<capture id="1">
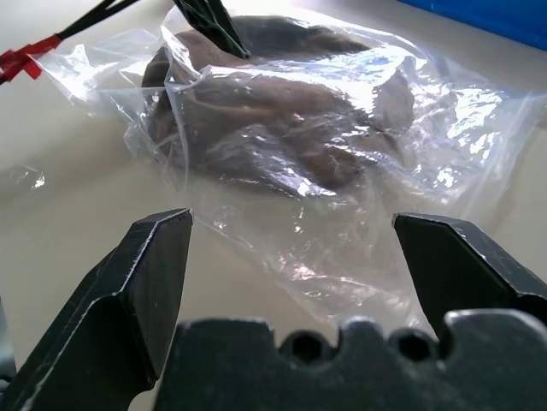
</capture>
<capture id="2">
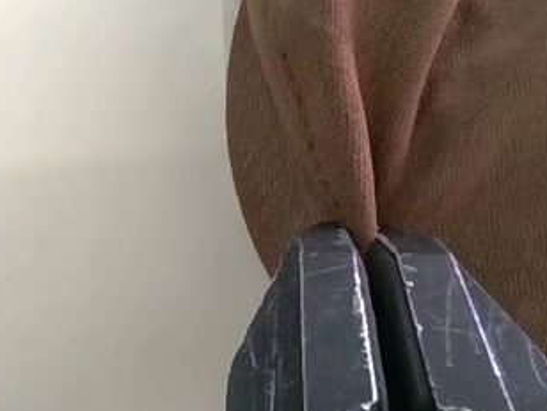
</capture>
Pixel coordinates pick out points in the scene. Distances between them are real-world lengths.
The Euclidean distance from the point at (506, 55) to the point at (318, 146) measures 1.5 inches.
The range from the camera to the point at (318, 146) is 3.8 inches.
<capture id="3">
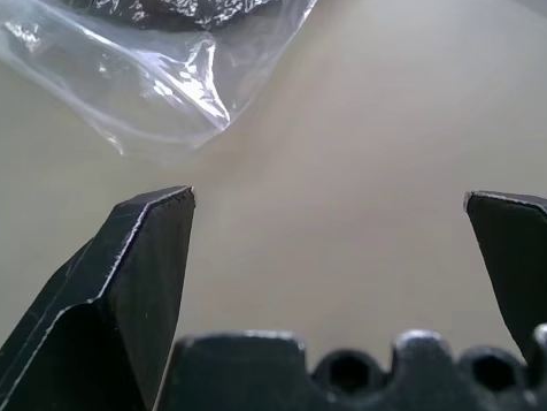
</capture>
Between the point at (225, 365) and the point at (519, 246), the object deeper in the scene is the point at (519, 246).
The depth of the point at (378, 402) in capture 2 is 2.4 inches.
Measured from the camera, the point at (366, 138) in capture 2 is 3.7 inches away.
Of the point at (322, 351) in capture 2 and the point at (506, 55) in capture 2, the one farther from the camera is the point at (506, 55) in capture 2.
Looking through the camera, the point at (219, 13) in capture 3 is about 8.5 inches away.
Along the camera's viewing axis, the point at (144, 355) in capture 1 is 2.5 inches out.
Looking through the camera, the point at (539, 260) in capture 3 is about 2.9 inches away.
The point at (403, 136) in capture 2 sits 4.0 inches from the camera.
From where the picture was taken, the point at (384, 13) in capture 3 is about 9.3 inches away.
